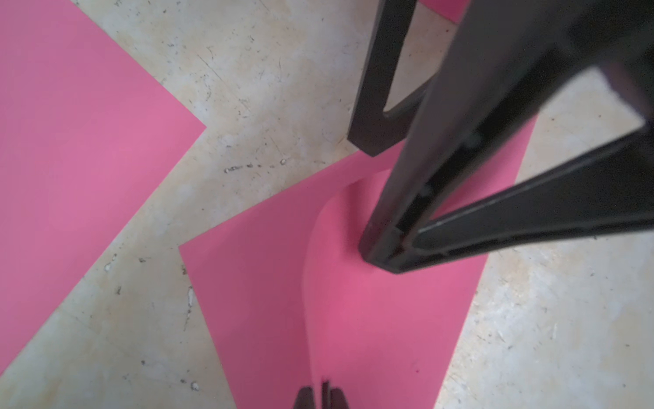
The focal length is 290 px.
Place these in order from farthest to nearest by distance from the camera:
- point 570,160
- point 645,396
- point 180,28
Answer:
point 180,28 > point 645,396 > point 570,160

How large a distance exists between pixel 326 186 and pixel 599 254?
0.130 m

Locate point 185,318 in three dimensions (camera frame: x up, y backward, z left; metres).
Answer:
(-0.055, -0.143, 0.073)

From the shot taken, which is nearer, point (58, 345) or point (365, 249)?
point (365, 249)

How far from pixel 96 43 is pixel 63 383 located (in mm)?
180

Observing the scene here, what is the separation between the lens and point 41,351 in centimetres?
14.2

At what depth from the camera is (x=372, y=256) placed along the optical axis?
0.277 ft

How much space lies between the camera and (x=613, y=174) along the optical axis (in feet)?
0.195

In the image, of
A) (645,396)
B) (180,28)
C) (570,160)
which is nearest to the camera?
(570,160)

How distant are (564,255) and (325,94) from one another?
137mm

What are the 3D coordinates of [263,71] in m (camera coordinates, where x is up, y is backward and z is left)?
(0.068, -0.165, 0.035)

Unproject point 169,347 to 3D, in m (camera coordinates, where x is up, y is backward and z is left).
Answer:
(-0.068, -0.141, 0.081)

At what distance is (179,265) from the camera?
0.148m

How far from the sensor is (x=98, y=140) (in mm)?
161

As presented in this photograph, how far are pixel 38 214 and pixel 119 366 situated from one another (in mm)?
93

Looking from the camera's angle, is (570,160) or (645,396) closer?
(570,160)

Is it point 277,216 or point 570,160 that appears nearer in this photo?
point 570,160

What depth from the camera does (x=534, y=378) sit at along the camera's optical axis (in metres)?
0.135

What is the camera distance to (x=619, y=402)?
0.132 meters

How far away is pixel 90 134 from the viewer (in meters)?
0.162

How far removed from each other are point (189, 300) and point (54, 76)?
15.1 centimetres

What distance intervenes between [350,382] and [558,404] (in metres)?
0.093

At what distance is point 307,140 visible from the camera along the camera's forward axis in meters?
0.158
